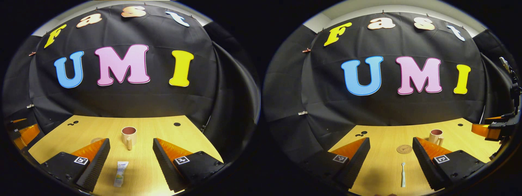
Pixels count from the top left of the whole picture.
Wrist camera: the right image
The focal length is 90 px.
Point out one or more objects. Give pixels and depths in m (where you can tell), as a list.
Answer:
- coaster [404,149]: 0.410 m
- toothbrush [403,175]

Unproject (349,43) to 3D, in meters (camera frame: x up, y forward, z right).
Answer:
(0.555, 0.555, -0.369)

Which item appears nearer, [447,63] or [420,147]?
[420,147]

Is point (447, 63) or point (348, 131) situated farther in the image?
point (348, 131)

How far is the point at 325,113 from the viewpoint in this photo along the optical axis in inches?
24.35

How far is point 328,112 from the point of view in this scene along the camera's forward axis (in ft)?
2.110

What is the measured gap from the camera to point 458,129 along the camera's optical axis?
0.523 m

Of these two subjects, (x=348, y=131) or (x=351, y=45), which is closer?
(x=351, y=45)

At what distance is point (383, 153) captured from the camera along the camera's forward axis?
38.9 cm

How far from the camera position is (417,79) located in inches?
24.68

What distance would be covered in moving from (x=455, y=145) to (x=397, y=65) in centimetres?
75.1

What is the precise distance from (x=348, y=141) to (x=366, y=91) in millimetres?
446

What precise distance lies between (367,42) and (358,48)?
0.313 ft

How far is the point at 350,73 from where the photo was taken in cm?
60.8

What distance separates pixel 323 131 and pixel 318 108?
0.843 feet

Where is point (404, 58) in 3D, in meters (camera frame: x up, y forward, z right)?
(0.338, 0.593, 0.097)

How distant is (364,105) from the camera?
27.09 inches

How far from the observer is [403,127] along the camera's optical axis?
686 millimetres
